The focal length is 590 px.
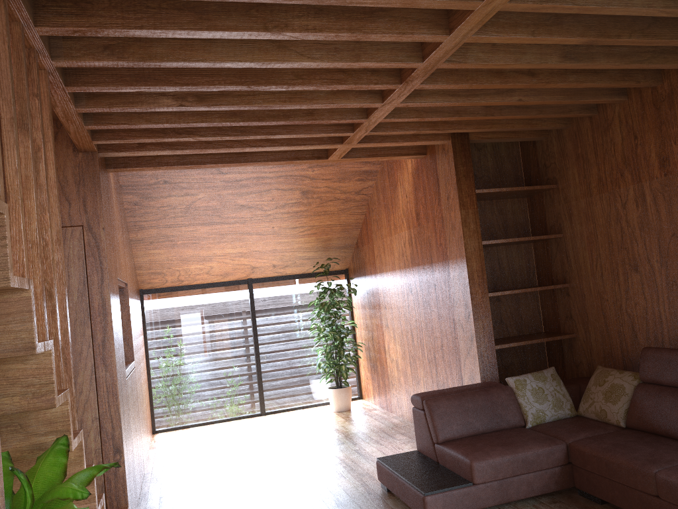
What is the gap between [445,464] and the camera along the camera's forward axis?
3.48 m

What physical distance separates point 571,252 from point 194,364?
4166 mm

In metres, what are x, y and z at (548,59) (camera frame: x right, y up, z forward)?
(0.99, 0.98, 2.91)

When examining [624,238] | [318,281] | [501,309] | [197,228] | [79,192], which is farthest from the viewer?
[318,281]

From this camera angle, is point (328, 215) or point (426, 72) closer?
point (426, 72)

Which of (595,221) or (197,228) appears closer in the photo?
(595,221)

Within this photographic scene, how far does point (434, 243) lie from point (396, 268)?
36.2 inches

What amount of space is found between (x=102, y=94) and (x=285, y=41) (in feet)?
3.20

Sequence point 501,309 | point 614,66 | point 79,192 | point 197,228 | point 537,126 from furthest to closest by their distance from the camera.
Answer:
point 197,228
point 501,309
point 537,126
point 79,192
point 614,66

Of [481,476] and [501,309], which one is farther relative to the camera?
[501,309]

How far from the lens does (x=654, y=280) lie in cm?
365

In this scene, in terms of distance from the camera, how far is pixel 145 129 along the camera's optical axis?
3425mm

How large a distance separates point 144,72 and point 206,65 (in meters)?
0.36

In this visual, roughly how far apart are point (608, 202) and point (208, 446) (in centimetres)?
402

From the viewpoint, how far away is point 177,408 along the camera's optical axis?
21.1ft

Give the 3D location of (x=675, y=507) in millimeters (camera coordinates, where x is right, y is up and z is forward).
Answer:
(1467, -1120, 2638)

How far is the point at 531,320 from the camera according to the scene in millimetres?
4783

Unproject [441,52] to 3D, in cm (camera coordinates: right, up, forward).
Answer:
(42, 91, 262)

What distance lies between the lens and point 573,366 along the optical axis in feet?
14.7

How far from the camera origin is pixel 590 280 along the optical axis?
4.21m

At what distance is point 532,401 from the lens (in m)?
3.79

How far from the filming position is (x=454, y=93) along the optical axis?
3.38m

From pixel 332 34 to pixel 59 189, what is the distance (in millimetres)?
2079
